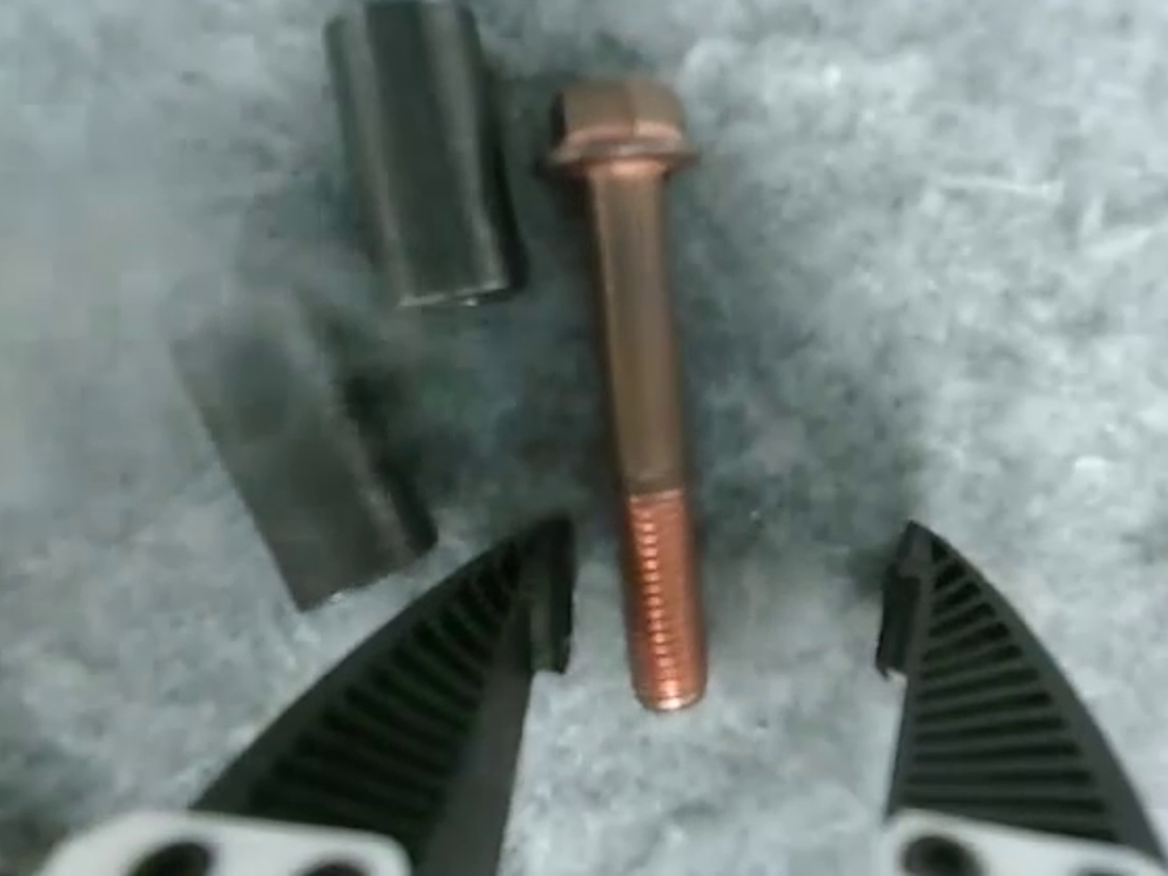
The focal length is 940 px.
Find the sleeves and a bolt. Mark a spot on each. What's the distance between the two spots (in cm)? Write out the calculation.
Sleeves: pixel (422, 141), depth ≈ 10.5 cm
Bolt: pixel (638, 392), depth ≈ 11.0 cm
Difference in the image plane ≈ 3.7 cm
Depth difference = 11.0 − 10.5 = 0.5 cm
Straight-line distance = √(difference in the image plane² + depth difference²) = √(3.7² + 0.5²) = 3.7 cm
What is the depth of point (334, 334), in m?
0.118
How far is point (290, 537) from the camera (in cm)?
10.5
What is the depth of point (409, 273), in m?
0.105
